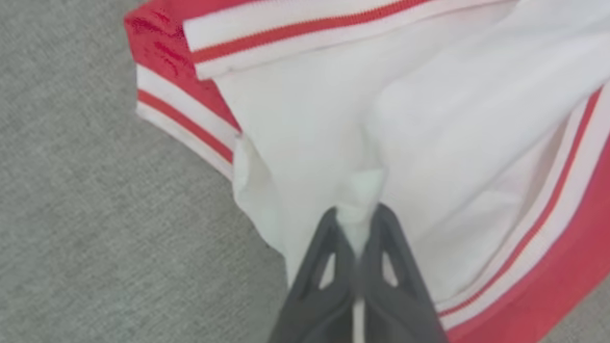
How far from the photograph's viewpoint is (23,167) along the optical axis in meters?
0.186

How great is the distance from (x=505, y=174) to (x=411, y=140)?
0.038 metres

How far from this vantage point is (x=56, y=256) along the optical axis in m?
0.183

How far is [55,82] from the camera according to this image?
0.621 feet

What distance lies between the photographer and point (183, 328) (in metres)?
0.181

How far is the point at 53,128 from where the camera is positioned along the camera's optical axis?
0.187 m

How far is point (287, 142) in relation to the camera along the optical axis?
6.53 inches

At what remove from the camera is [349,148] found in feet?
0.543

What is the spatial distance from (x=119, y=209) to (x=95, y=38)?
2.39 inches

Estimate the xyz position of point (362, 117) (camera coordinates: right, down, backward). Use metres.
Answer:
(0.019, -0.018, -0.165)

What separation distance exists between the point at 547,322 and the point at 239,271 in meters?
0.117

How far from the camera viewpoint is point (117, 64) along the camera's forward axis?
0.189 m

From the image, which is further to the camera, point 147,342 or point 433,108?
point 147,342

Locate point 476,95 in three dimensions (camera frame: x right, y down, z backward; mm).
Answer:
(55, -25, -158)

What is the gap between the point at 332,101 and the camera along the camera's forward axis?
16.9cm

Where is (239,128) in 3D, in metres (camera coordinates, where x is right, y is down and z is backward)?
(-0.021, -0.015, -0.176)

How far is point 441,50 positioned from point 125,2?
0.370 feet

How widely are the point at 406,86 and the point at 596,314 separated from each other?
133mm

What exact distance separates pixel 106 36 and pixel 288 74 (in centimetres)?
6.8

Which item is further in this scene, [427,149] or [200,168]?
[200,168]
